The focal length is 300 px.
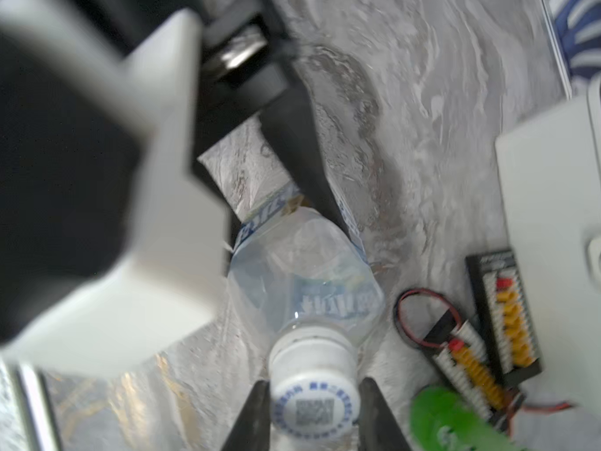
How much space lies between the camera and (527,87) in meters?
0.405

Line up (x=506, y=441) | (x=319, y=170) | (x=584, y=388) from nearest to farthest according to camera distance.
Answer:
1. (x=319, y=170)
2. (x=506, y=441)
3. (x=584, y=388)

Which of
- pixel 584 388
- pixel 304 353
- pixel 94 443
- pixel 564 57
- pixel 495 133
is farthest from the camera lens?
pixel 564 57

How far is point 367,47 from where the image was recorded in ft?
1.200

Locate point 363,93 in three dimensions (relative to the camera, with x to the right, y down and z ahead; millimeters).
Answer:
(78, -150, 359)

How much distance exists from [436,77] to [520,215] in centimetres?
19.7

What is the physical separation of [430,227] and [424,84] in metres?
0.173

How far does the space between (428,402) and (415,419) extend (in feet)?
0.078

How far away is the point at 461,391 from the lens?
322 millimetres

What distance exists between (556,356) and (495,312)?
0.303 ft

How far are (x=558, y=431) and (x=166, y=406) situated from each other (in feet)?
1.555

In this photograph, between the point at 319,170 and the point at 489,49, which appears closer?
the point at 319,170

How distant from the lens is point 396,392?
0.330 metres

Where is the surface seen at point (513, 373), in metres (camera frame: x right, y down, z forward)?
(0.241, 0.155, 0.318)

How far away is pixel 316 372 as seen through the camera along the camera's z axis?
0.274ft

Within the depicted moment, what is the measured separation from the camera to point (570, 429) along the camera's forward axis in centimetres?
36.4

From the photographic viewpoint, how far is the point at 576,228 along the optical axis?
29.0 cm

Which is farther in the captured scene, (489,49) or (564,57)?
(564,57)

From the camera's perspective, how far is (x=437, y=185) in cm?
36.4

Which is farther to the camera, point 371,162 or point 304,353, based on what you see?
point 371,162

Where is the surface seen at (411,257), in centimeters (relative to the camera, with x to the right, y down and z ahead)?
(13.5, 3.5, 34.9)

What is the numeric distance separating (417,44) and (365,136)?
14.4 cm

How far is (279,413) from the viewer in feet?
0.285
